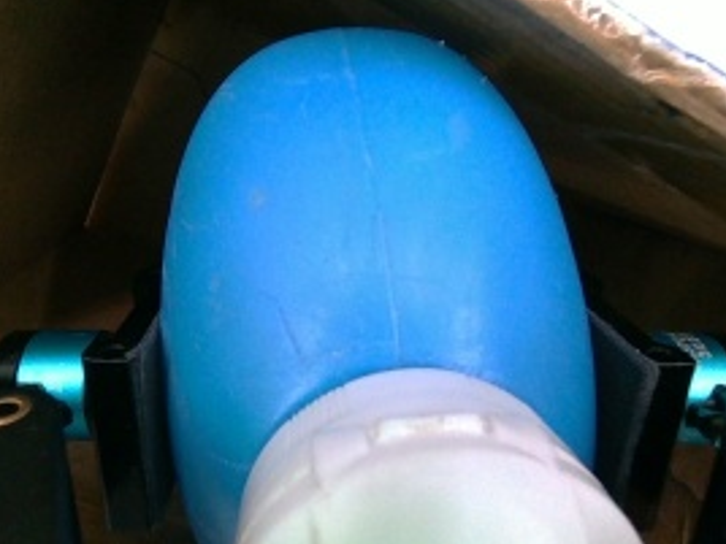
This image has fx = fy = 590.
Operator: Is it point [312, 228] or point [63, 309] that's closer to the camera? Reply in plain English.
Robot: Out of point [312, 228] and point [63, 309], closest to the camera is point [312, 228].
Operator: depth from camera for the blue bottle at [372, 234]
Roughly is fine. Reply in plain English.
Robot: Measured from the camera, the blue bottle at [372, 234] is 74 mm away.
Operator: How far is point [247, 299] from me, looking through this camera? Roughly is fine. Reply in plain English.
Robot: In this image, the depth of point [247, 299] is roughly 74 mm.
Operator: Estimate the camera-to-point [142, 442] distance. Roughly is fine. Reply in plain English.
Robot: From where the picture was taken, point [142, 442] is about 79 mm away.
